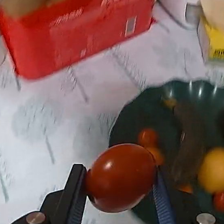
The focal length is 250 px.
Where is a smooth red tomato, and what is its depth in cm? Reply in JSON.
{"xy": [121, 177], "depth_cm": 10.4}
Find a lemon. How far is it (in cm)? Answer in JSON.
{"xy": [218, 169], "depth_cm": 26.4}
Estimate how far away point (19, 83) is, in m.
0.417
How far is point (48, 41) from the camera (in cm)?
35.3
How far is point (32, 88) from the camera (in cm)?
40.7
